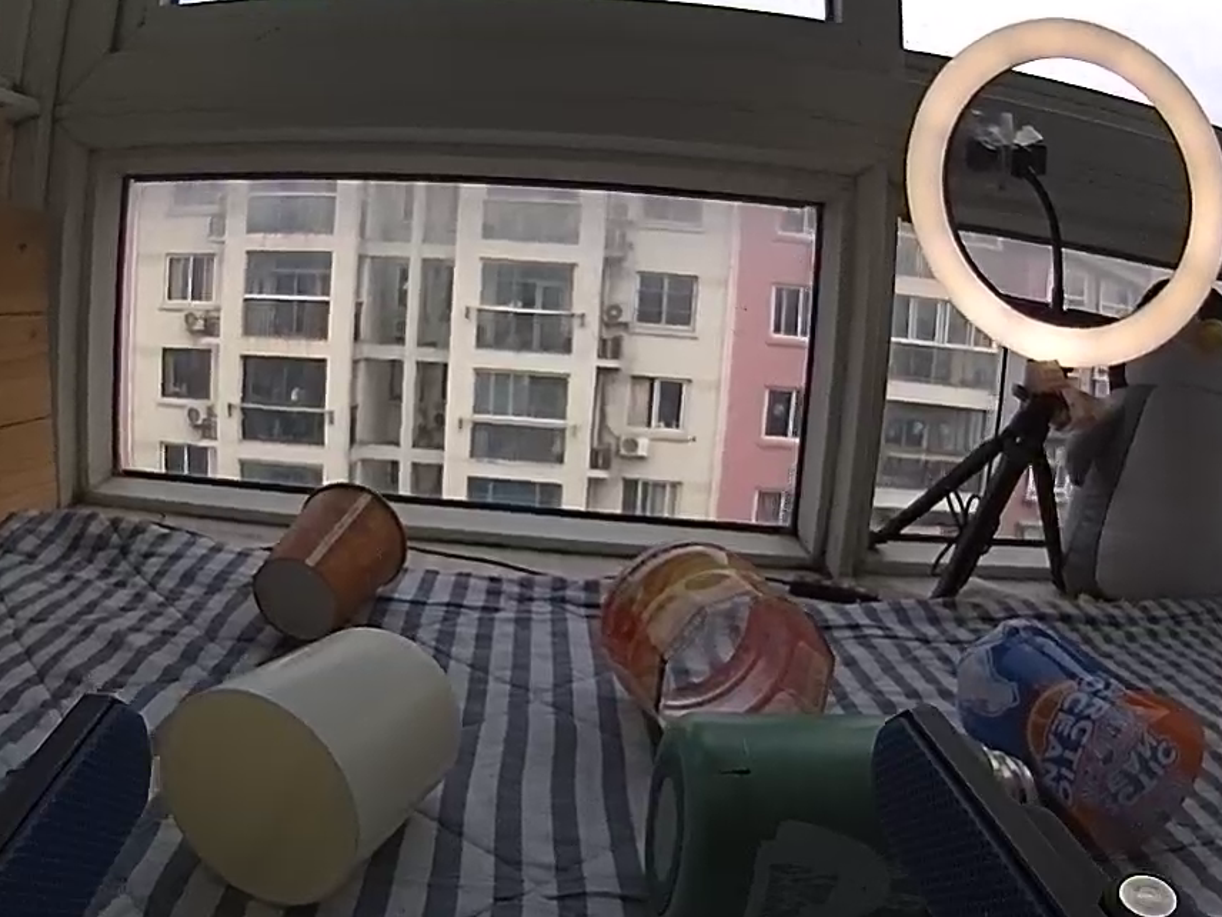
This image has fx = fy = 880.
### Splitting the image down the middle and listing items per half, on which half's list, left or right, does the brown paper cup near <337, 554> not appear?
Right.

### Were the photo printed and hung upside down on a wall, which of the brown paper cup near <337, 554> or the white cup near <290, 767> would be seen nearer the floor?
The brown paper cup.

